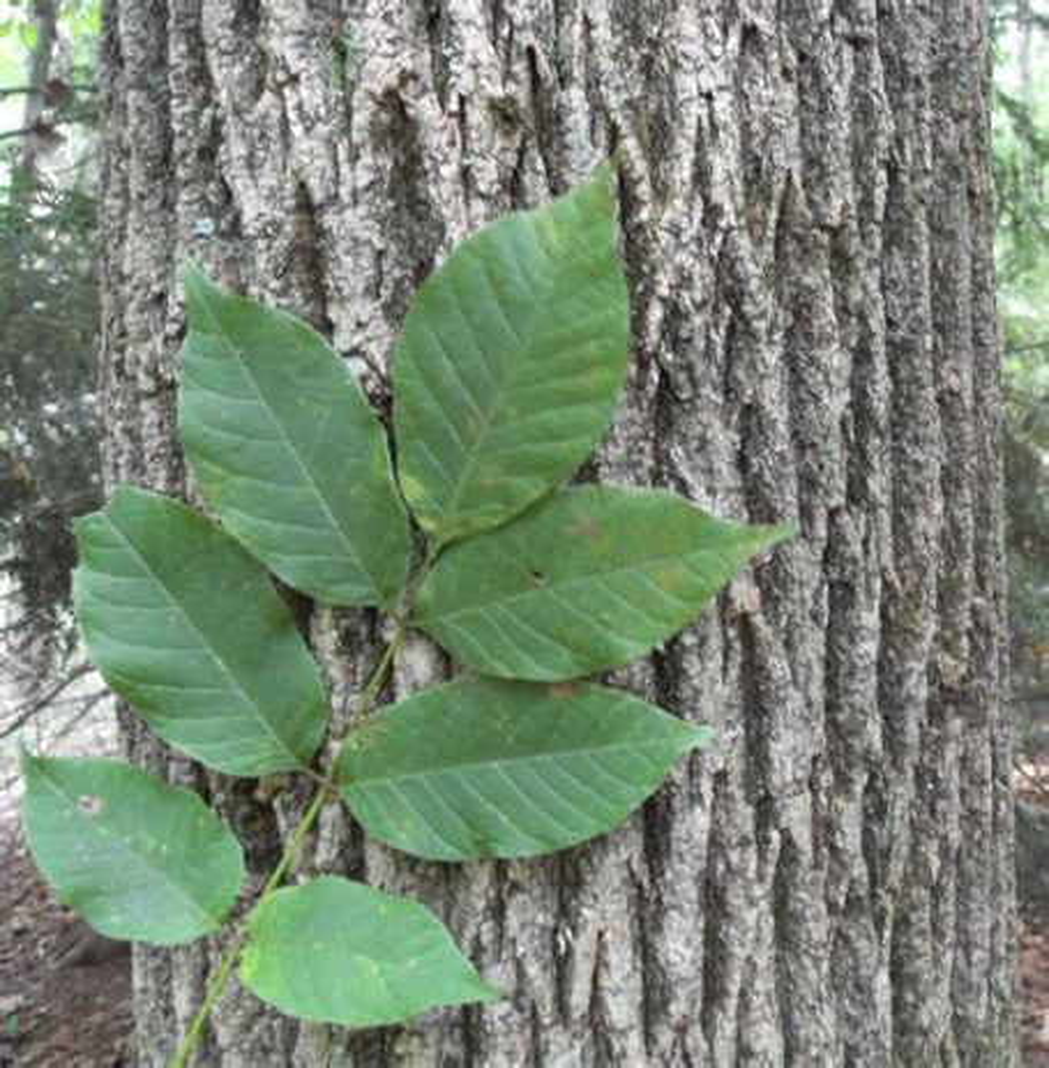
Estimate how far the green leaflet at pixel (512,360) lies from pixel (342,432) in the physical scene. (in metres) 0.058m
Need the closer of pixel (810,227) and the green leaflet at pixel (512,360) to the camera. the green leaflet at pixel (512,360)
Could you estimate how far pixel (356,457) is from the camera in metres? 0.534m
does pixel (342,432) sit further than 0.3m away from the lens
Write 1 for yes and 0 for no. 1
